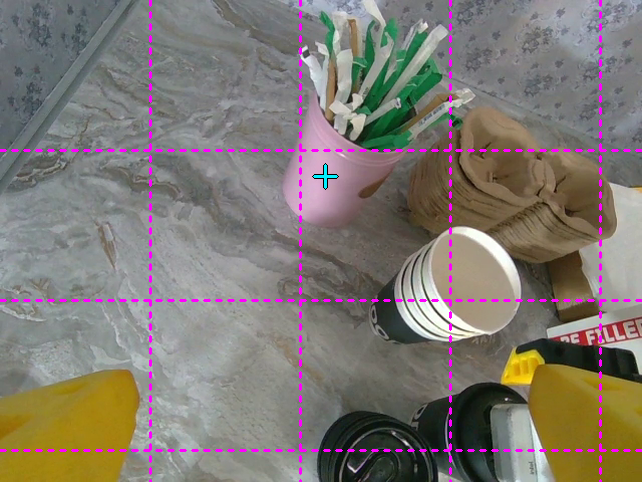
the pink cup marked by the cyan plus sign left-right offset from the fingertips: left 0.2 in
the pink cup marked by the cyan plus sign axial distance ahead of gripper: 12.4 in
